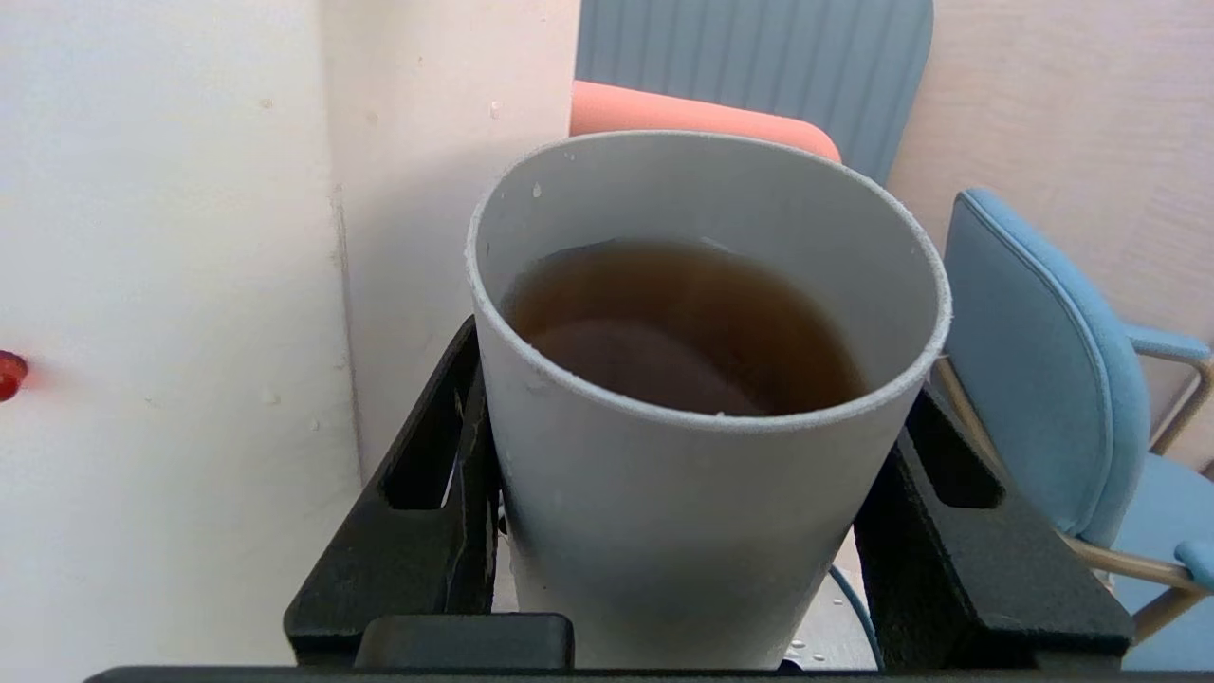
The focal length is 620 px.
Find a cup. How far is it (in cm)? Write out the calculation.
Position in the image: (680, 510)
Edges: (487, 399), (912, 399)
Span in the image = 912 - 487 = 425 px
True span: about 5.0 cm
Distance from the camera = focal length * true span / span in the image = 620 * 5.0 / 425 = 7.3 cm
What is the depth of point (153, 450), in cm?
10.0
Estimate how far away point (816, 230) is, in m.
0.11
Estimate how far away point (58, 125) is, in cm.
7.7
